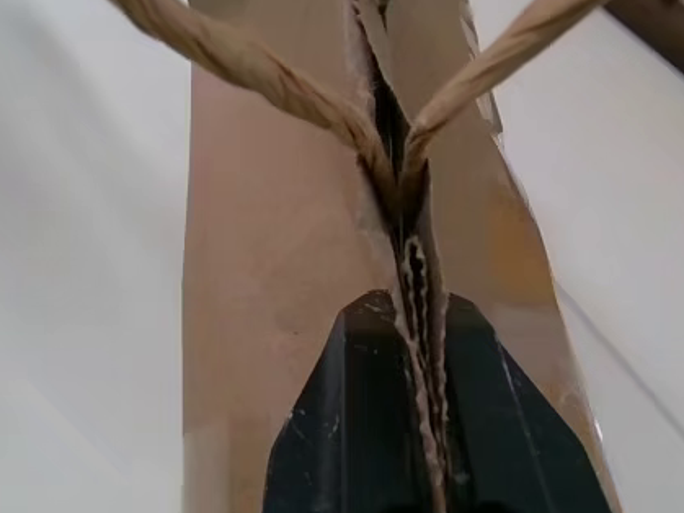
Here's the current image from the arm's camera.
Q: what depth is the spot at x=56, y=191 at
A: ~0.249 metres
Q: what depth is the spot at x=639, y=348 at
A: ~0.258 metres
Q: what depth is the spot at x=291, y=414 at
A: ~0.072 metres
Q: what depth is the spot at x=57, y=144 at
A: ~0.261 metres
